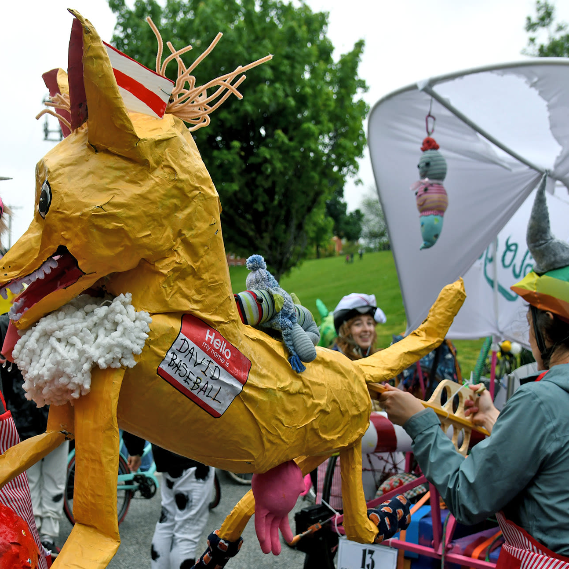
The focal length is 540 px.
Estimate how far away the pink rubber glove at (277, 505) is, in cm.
161.2
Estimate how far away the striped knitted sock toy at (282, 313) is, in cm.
156.8
